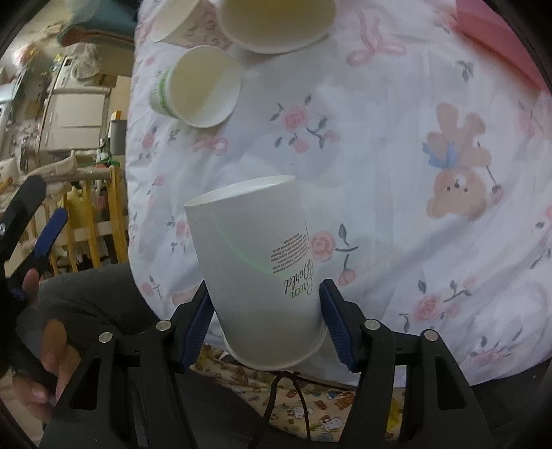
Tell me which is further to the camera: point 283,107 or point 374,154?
point 283,107

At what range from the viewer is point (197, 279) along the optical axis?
20.7cm

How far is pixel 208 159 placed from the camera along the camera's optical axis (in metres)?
0.19

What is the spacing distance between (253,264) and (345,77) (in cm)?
14.3

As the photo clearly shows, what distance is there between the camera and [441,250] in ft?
0.31

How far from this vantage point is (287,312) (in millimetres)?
89

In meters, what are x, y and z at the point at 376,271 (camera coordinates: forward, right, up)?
(0.120, 0.069, -0.027)

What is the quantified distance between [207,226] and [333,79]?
138mm

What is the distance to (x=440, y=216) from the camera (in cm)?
9.5

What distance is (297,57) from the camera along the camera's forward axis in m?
0.13

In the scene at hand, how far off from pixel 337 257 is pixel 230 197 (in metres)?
0.09

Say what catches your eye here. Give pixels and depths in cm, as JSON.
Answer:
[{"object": "tall white paper cup", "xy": [255, 266], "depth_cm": 8.2}]

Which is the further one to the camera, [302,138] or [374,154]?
[302,138]

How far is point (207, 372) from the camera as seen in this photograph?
12.55 inches

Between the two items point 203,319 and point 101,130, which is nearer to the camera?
point 203,319

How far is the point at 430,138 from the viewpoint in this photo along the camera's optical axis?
0.308 ft

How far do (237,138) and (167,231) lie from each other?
136mm

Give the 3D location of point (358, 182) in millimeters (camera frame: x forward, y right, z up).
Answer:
(127, 59, 31)
